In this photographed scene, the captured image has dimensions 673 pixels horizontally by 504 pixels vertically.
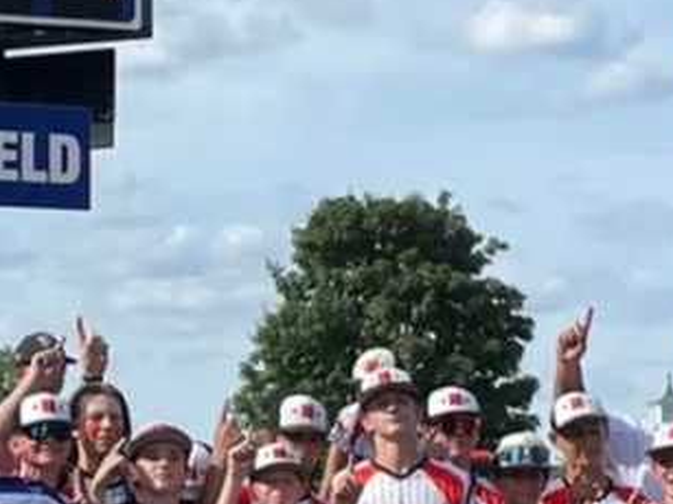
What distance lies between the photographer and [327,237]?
189 ft

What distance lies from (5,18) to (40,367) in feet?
10.2

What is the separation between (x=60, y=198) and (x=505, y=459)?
3.94m

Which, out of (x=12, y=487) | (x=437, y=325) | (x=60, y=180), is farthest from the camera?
(x=437, y=325)

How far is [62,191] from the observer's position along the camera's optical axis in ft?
42.7

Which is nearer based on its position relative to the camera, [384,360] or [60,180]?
[384,360]

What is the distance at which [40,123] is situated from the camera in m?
13.0

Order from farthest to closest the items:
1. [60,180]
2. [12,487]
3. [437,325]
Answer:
[437,325]
[60,180]
[12,487]

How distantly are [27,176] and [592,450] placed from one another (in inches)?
162

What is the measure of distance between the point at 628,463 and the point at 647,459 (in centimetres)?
18

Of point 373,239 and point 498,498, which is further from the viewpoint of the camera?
point 373,239

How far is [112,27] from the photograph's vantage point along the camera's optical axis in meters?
13.1

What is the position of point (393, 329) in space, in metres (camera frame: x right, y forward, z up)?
(1.15, 55.21, -1.57)

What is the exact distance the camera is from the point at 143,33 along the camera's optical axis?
13.3 m

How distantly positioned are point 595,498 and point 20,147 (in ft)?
13.7

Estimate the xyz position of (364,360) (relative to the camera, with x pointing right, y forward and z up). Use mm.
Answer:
(106, 10181, -403)

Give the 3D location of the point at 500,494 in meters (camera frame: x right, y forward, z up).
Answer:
(0.59, 9.85, -0.87)

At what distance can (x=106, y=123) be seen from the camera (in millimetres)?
15858

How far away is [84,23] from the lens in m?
13.1

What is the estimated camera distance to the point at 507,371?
176 feet

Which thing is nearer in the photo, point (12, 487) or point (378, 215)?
point (12, 487)

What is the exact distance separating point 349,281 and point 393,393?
47.4 m

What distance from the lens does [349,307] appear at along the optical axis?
187ft
